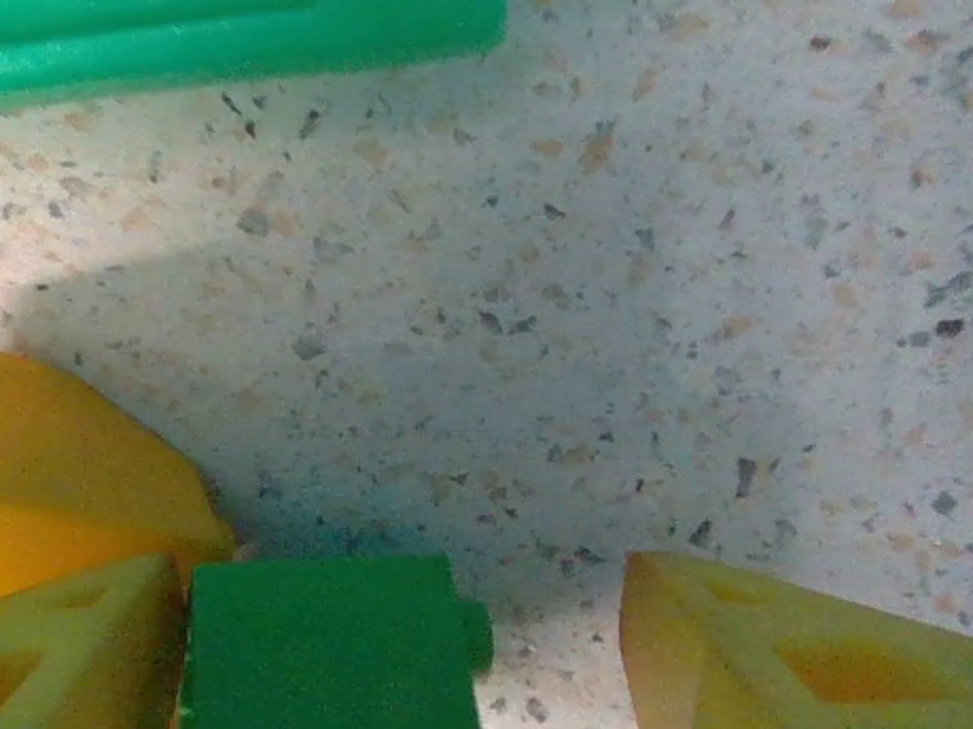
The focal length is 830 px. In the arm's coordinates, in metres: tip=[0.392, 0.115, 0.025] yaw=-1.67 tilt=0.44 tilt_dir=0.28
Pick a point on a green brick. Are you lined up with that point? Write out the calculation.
Green brick: pixel (333, 672)
Where the gripper would land: (401, 596)
Gap right in the picture ≈ -0.004 m
Gap up in the picture ≈ -0.002 m
Picture right, in the arm's axes = (cos(yaw), sin(yaw)) = (cos(-1.67), sin(-1.67)) = (-0.099, -0.995)
Picture up, in the arm's axes = (-sin(yaw), cos(yaw)) = (0.995, -0.099)
Move = gap right · picture right + gap up · picture up = -0.004 · (-0.099, -0.995) + (-0.002) · (0.995, -0.099) = (-0.002, 0.004) m
Target = tip + move = (0.392, 0.115) + (-0.002, 0.004) = (0.390, 0.119) m
Distance to move = √((-0.002)² + 0.004²) = 0.004 m
Lined up (within 0.02 m)? 0.004 < 0.02, so yes
